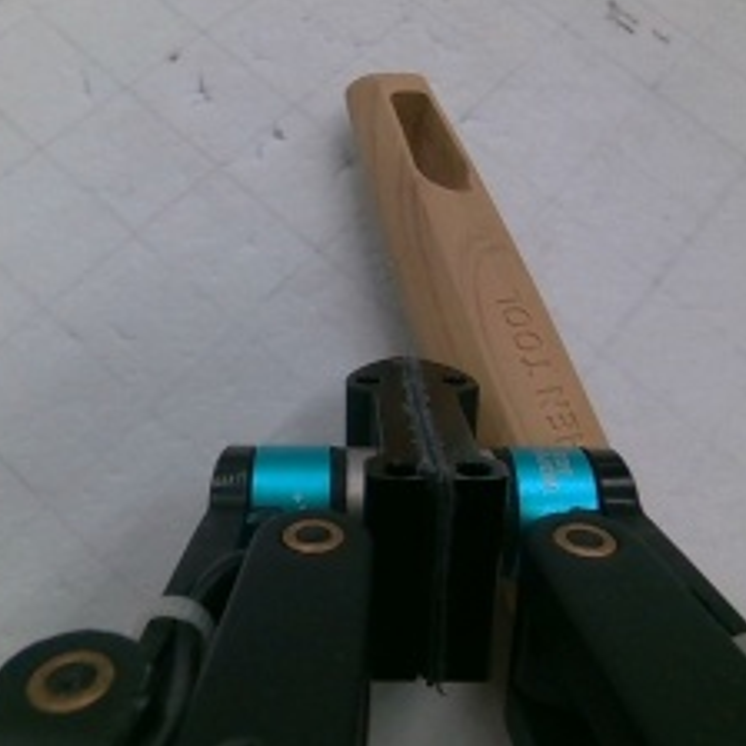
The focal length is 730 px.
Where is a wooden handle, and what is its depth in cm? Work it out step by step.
Location: (484, 331)
Edges: (405, 300), (515, 245)
Size in the image = sqrt((515 - 405)^2 + (300 - 245)^2) = 123 px
Actual size ≈ 1.7 cm
Depth = focal length * actual size / size in the image = 730 * 1.7 / 123 = 10.1 cm
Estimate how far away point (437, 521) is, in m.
0.074
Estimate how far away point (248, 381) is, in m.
0.114
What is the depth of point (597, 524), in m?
0.072
